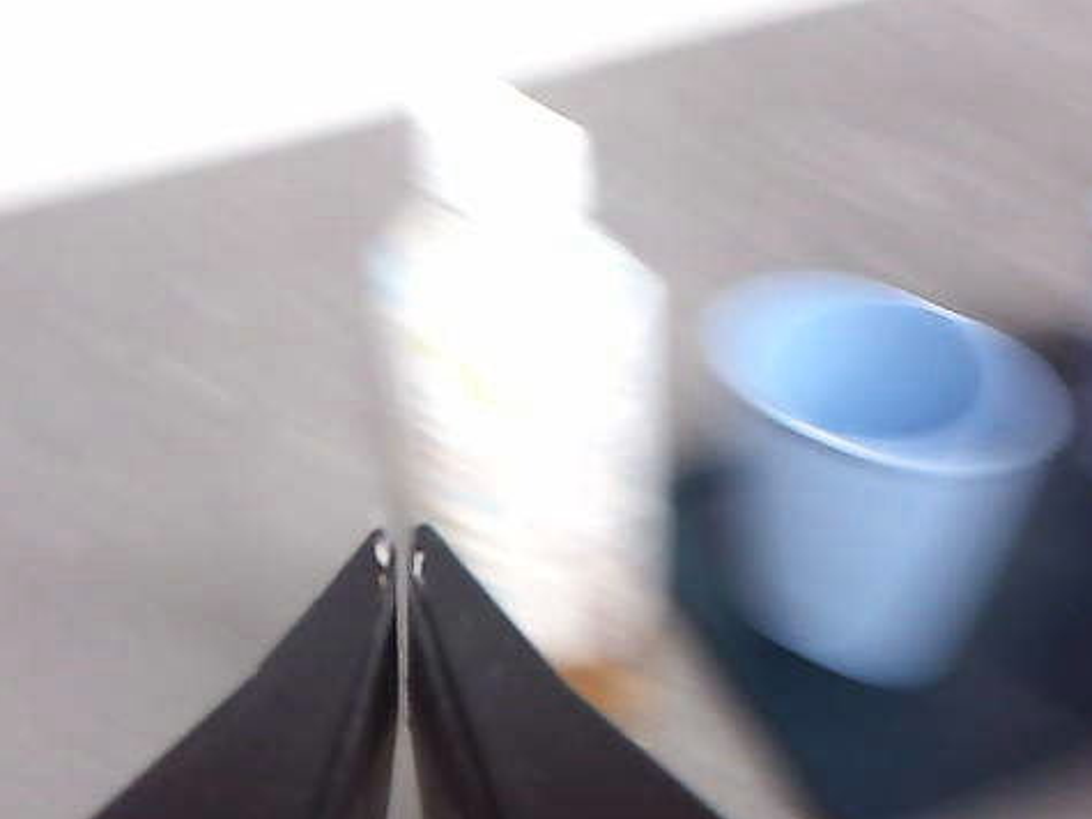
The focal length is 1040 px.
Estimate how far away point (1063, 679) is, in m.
0.340
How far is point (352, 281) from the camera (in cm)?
57.6
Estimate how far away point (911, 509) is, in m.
0.296
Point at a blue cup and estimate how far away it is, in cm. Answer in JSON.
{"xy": [881, 458], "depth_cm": 28.7}
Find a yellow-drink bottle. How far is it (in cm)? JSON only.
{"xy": [513, 380], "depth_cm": 23.9}
